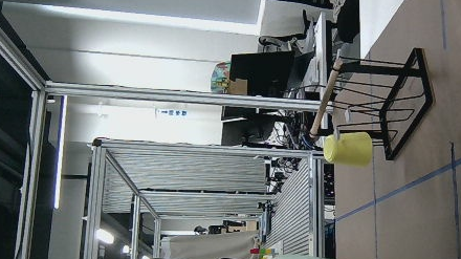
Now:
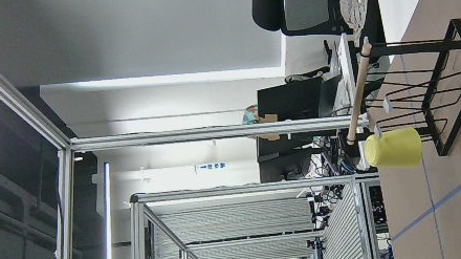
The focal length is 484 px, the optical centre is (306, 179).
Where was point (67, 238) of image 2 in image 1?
[34, 177]
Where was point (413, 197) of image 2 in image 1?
[360, 188]
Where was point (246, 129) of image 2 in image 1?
[218, 98]
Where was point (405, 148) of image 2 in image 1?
[358, 151]
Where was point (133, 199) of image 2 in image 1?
[96, 143]
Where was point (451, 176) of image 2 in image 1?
[393, 179]
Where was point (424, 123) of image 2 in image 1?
[379, 127]
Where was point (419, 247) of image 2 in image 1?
[358, 232]
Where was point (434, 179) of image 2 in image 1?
[379, 177]
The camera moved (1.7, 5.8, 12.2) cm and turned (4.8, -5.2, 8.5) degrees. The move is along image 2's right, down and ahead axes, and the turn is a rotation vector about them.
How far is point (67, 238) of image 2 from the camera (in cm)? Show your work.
In image 1: (34, 177)
Lens distortion: small
With the camera's turn undone = (34, 177) rotated by (-4.8, 5.2, -8.5) degrees = (93, 252)
Parallax in x = 93 − 67 = 26 px
Pixels from centre = 93 − 306 = -213 px
Depth = (focal length × move right − pixels from centre × move ahead) ÷ parallax = (484 × 1.7 − (-213) × 12.2) ÷ 26 = (822.8 − (-2598.6)) ÷ 26 = 3421.4 ÷ 26 = 131.6 cm
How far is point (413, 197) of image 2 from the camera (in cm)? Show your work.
In image 1: (360, 188)
Lens distortion: small
With the camera's turn undone = (360, 188) rotated by (-4.8, 5.2, -8.5) degrees = (409, 217)
Parallax in y = 217 − 197 = 20 px
Pixels from centre = 217 − 179 = 38 px
Depth = (focal length × move down − pixels from centre × move ahead) ÷ parallax = (484 × 5.8 − 38 × 12.2) ÷ 20 = (2807.2 − 463.6) ÷ 20 = 2343.6 ÷ 20 = 117.2 cm
